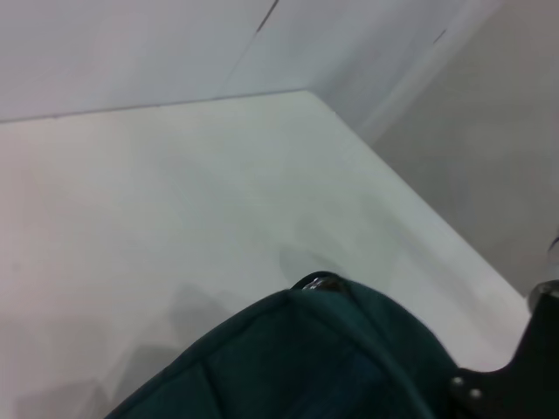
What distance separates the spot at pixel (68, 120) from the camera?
488 mm

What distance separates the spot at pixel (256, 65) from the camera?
664 mm

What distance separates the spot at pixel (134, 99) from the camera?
542 mm

